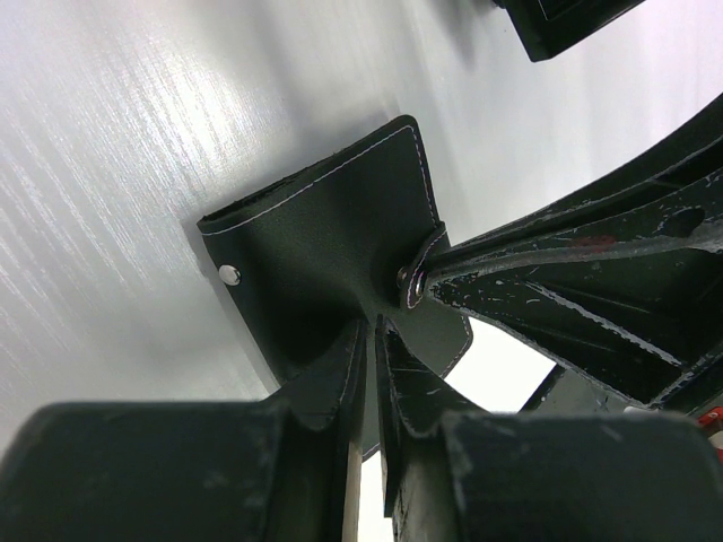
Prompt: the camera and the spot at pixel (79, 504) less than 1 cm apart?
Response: nope

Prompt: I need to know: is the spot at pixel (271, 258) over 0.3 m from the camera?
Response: nope

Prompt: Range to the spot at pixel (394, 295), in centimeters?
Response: 16.0 cm

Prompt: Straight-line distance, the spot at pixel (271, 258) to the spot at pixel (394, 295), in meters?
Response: 0.053 m

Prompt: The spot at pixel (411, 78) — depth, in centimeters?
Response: 16.4 cm

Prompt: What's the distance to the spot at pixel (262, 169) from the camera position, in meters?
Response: 0.132 m

